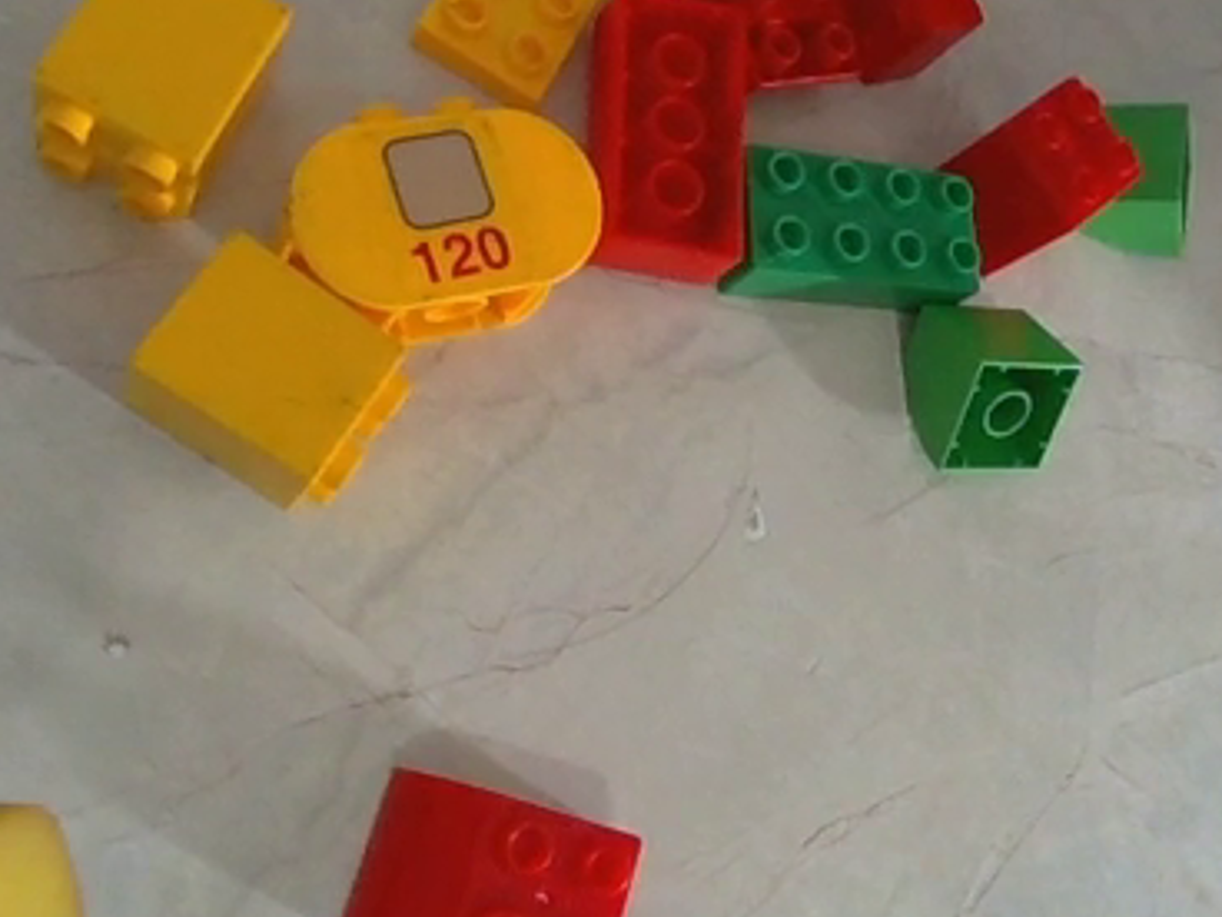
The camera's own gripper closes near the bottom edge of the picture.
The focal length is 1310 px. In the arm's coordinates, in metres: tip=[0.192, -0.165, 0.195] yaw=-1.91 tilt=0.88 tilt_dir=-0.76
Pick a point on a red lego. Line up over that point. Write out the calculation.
Red lego: at (493, 888)
Where the gripper would land: (298, 842)
Offset right in the image: about 0.033 m
Offset up in the image: about -0.009 m
Image right, in the arm's axes = (cos(yaw), sin(yaw)) = (cos(-1.91), sin(-1.91)) = (-0.333, -0.943)
Image up, in the arm's axes = (-sin(yaw), cos(yaw)) = (0.943, -0.333)
Move = offset right * image right + offset up * image up = 0.033 * (-0.333, -0.943) + (-0.009) * (0.943, -0.333) = (-0.019, -0.028) m
New position = tip + move = (0.192, -0.165) + (-0.019, -0.028) = (0.173, -0.193) m
Distance to move = sqrt((-0.019)^2 + (-0.028)^2) = 0.034 m
Lined up before moving (within 0.02 m)? 0.034 >= 0.02, so no
